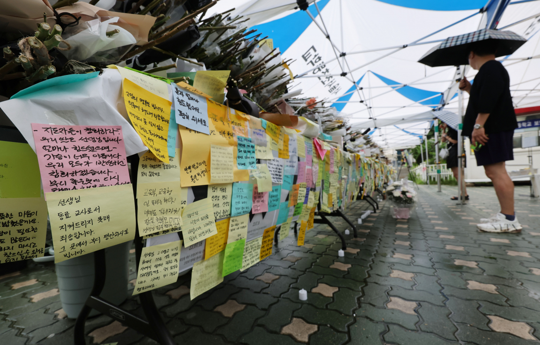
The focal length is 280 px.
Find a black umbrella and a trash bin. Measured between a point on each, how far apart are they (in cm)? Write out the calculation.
Black umbrella: at (464, 44), depth ≈ 226.8 cm
Trash bin: at (85, 279), depth ≈ 101.7 cm
Difference across the image ≈ 270.6 cm
Depth difference = 226.8 - 101.7 = 125.1 cm
Straight-line distance = √(difference across the image² + depth difference²) = √(270.6² + 125.1²) = 298.1 cm
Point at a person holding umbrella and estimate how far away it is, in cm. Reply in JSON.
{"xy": [486, 109], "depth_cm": 199.7}
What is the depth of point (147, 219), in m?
0.546
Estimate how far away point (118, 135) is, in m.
0.483
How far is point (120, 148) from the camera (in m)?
0.489
